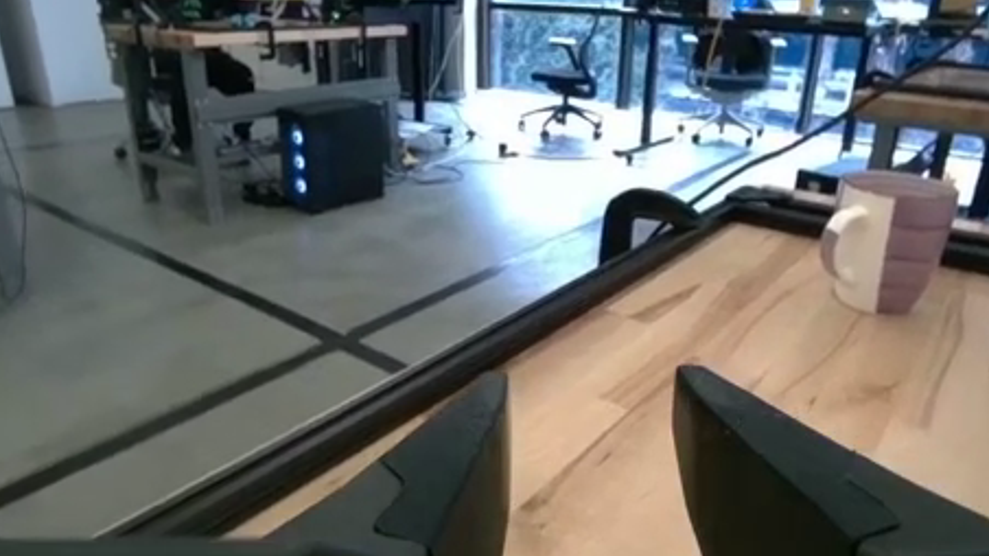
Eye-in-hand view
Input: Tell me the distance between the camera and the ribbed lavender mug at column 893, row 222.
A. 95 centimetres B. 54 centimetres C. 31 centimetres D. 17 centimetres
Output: B. 54 centimetres
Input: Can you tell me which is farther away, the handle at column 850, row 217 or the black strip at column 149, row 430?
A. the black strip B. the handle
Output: A. the black strip
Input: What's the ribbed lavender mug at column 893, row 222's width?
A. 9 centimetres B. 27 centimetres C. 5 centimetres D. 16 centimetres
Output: A. 9 centimetres
